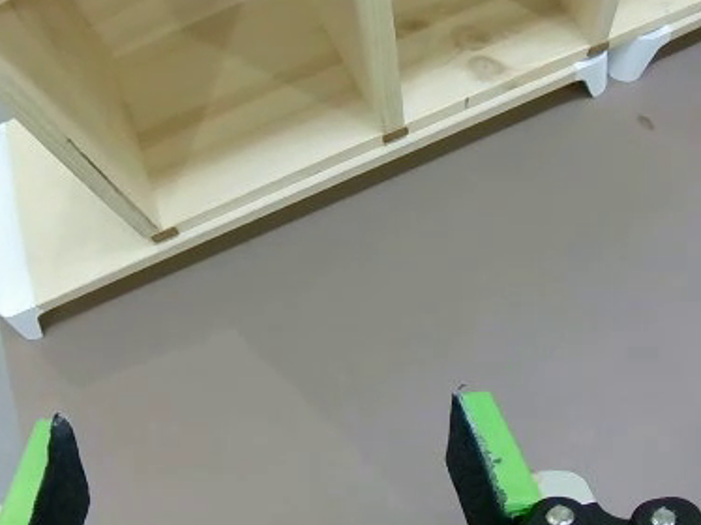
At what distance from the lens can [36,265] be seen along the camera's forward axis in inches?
20.53

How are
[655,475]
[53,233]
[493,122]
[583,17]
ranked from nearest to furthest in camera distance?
[655,475]
[583,17]
[53,233]
[493,122]

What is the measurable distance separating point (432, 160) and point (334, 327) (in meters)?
0.160

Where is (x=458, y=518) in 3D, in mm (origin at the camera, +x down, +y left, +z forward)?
(185, -80, 467)

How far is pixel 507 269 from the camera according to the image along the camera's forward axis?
20.58 inches

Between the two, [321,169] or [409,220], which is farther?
[409,220]

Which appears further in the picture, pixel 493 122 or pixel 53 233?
pixel 493 122

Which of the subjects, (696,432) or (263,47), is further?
(263,47)

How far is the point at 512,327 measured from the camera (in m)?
0.508

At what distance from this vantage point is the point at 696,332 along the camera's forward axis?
488mm

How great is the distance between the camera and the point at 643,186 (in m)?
0.530

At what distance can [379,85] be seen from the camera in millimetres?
443

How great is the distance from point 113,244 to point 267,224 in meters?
0.127

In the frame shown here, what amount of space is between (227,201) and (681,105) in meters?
0.403

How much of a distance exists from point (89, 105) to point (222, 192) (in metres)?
0.128

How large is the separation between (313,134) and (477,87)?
5.11 inches

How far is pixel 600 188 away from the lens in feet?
1.752

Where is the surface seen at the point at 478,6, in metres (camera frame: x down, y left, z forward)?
(-0.207, -0.108, 0.522)

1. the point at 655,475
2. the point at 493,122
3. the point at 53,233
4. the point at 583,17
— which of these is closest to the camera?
the point at 655,475

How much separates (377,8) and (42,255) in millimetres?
343

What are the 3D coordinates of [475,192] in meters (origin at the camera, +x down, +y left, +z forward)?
(-0.056, -0.102, 0.545)

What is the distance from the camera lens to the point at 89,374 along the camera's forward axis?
533 millimetres

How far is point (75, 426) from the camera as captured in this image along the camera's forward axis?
1.703 ft
